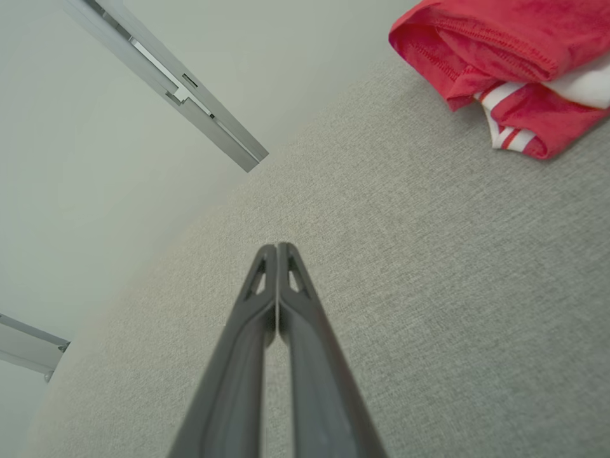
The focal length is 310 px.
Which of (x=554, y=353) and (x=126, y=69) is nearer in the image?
(x=554, y=353)

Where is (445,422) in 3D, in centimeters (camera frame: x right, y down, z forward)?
(6.0, 8.4, 14.2)

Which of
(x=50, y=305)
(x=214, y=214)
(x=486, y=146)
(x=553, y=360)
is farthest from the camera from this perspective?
(x=50, y=305)

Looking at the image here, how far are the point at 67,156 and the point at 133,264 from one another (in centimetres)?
35.5

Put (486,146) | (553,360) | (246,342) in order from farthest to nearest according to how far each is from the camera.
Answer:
(486,146), (553,360), (246,342)

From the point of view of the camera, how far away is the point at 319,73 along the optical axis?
0.657 m

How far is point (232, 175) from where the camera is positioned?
76.6 centimetres

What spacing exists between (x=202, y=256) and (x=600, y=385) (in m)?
0.330

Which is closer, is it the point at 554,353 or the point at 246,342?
the point at 246,342

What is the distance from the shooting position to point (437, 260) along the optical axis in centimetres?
18.1

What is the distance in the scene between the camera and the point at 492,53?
18.4 cm

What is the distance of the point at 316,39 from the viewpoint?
2.031 feet

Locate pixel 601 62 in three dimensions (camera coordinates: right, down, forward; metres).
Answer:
(0.144, -0.081, 0.161)

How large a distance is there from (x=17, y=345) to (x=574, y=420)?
148.4 centimetres

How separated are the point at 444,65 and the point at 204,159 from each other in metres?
0.600

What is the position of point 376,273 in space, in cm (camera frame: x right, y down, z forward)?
(4.3, 2.7, 19.9)

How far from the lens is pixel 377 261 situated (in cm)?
20.3

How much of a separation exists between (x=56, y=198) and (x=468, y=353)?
0.901m

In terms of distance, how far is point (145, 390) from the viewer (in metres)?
0.280

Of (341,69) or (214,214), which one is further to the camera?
(341,69)

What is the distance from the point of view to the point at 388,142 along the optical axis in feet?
0.864

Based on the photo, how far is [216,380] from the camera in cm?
5.9
